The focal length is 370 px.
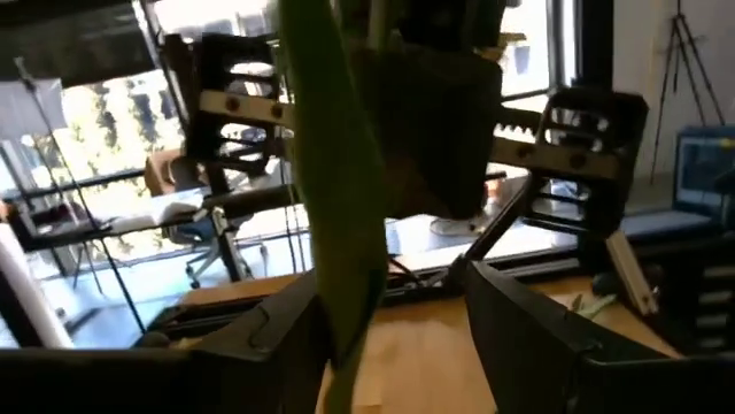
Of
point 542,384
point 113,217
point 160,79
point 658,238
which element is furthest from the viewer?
point 160,79

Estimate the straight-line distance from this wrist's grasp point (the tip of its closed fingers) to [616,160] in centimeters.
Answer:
9.7

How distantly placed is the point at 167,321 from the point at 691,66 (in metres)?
3.756

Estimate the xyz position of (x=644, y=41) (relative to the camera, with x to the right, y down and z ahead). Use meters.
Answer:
(2.090, -1.285, 2.807)

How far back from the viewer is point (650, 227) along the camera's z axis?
648 mm

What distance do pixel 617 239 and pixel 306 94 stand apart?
57.3 centimetres

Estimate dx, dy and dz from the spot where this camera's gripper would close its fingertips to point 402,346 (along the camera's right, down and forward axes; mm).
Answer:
(33, 169, 402)

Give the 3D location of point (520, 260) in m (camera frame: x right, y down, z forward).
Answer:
(0.260, 0.087, 0.645)

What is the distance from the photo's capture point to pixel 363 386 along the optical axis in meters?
0.455

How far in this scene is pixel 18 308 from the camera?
5.302 ft

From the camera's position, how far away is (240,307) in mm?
671

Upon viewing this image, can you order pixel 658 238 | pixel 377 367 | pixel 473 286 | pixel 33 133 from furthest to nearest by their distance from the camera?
pixel 33 133, pixel 658 238, pixel 377 367, pixel 473 286

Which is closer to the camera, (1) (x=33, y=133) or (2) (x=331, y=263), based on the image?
(2) (x=331, y=263)

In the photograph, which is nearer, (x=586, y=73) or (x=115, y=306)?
(x=586, y=73)

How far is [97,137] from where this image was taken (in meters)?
3.042

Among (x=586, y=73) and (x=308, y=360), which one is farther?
(x=586, y=73)

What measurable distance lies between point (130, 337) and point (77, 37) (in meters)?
2.287

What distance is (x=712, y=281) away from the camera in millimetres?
564

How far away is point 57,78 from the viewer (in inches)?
111.13

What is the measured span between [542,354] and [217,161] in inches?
5.50

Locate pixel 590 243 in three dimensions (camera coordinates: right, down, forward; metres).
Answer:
(0.342, 0.051, 0.575)

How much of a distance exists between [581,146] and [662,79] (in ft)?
11.943

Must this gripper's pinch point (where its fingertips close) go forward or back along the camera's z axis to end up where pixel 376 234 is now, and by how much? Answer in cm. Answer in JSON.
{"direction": "back", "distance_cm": 2.5}

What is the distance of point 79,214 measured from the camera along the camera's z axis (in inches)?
85.71

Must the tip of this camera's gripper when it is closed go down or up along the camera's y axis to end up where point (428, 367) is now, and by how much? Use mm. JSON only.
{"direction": "down", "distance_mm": 178}

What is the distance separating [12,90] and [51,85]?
0.747ft

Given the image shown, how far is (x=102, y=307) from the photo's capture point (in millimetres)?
2913
